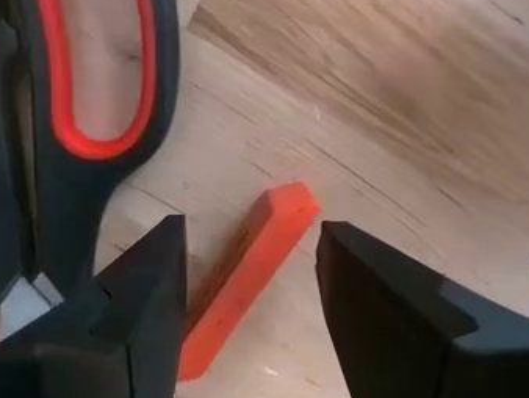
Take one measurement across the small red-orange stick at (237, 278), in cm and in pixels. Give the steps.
Actual size ~ 1.1 cm
Edge pixels: (220, 266), (259, 295)
Size in pixels = sqrt((259 - 220)**2 + (295 - 266)**2) = 49 px
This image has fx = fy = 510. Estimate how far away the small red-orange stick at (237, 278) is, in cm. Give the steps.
Depth = focal length * actual size / size in pixels = 510 * 1.1 / 49 = 11.4 cm
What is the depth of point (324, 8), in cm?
10.8
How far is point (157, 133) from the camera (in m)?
0.11
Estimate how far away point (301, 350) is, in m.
0.12
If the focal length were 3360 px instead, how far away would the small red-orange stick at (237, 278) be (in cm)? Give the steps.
Depth = focal length * actual size / size in pixels = 3360 * 1.1 / 49 = 75.4 cm
